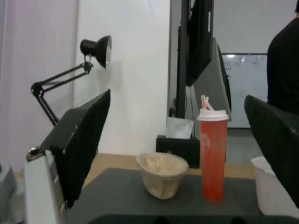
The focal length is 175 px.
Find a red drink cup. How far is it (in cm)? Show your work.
Position in the image: (212, 150)
Endpoints: (199, 147), (225, 150)
Apparent size = sqrt((225 - 199)^2 + (150 - 147)^2) = 26 px
Physical size: about 7.1 cm
Distance from the camera = focal length * physical size / apparent size = 175 * 7.1 / 26 = 47.8 cm
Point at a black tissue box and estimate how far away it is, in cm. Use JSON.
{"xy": [178, 147], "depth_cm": 79.3}
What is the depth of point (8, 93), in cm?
97.0
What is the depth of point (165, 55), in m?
0.96
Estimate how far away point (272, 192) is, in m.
0.39
